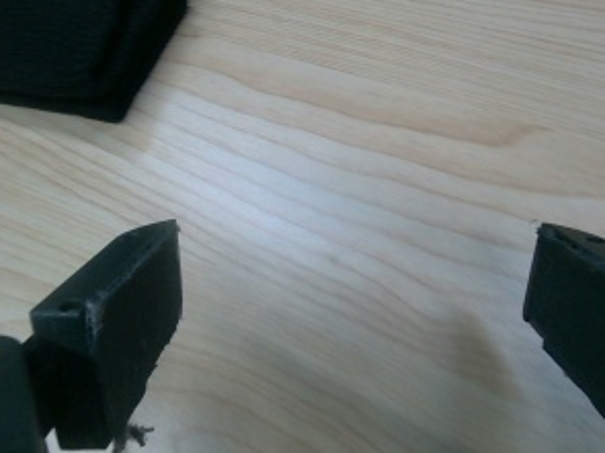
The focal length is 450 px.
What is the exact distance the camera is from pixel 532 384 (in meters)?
0.11

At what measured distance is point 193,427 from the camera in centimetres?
11.3

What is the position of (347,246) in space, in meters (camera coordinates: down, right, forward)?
(0.006, 0.013, 0.133)

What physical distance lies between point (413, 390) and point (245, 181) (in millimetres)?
82

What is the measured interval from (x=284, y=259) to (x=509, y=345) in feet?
0.21

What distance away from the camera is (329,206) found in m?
0.14

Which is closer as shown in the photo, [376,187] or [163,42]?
[376,187]

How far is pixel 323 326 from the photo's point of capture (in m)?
0.12

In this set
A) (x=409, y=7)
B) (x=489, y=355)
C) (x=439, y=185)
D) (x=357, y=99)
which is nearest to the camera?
(x=489, y=355)

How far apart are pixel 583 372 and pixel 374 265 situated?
0.06 metres

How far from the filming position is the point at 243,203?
5.66 inches

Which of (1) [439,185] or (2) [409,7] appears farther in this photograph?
(2) [409,7]

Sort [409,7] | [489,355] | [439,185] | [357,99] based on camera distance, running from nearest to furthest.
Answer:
1. [489,355]
2. [439,185]
3. [357,99]
4. [409,7]

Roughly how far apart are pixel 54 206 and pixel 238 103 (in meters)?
0.07

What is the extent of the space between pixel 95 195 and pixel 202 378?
7.5cm

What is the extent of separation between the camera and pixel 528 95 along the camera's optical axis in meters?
0.15

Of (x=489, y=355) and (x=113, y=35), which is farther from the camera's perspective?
(x=113, y=35)

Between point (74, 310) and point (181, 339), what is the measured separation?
65 mm

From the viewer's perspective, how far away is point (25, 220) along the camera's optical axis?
0.15m

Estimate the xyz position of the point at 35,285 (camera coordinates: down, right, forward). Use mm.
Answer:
(18, -82, 138)

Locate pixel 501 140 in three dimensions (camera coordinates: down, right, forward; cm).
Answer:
(-2.8, 6.5, 14.4)

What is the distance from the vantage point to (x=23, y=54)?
6.52 inches

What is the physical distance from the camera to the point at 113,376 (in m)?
0.07
